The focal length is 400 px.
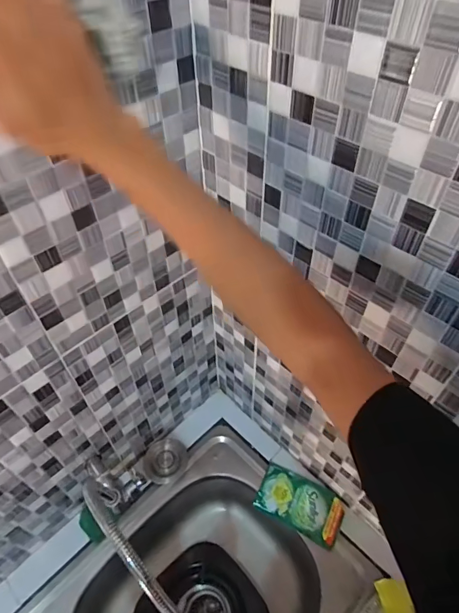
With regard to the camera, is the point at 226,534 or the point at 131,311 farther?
the point at 226,534

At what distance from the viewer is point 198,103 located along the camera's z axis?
0.430m

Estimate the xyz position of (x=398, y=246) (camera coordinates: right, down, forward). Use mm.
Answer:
(147, -52, 349)

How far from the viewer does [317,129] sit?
343mm

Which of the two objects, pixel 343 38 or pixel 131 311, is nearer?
pixel 343 38

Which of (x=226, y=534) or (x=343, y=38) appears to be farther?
(x=226, y=534)

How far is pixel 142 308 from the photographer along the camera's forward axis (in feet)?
1.820

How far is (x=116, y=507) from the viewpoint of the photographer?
0.616 m

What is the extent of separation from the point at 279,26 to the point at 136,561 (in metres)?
0.514

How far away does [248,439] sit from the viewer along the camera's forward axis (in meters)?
0.824

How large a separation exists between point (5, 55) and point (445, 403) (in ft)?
1.561

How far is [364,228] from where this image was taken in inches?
14.39

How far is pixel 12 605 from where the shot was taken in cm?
64.4

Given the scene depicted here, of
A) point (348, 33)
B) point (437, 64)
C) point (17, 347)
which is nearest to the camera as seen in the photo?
point (437, 64)

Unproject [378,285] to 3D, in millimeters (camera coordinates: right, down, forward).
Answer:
(145, -21, 390)

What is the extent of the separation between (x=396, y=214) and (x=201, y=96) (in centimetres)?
24.1

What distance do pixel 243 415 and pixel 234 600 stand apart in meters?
0.331

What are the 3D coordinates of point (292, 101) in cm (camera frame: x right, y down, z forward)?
(5.4, -17.7, 34.6)

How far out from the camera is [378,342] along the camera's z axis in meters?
0.434

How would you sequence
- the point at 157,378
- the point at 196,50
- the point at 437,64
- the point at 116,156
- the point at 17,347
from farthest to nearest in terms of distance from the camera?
the point at 157,378 > the point at 17,347 > the point at 196,50 > the point at 116,156 > the point at 437,64

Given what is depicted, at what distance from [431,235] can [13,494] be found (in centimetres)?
61.7

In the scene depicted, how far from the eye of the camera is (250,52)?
0.347m

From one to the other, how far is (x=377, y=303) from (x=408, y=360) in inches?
2.82
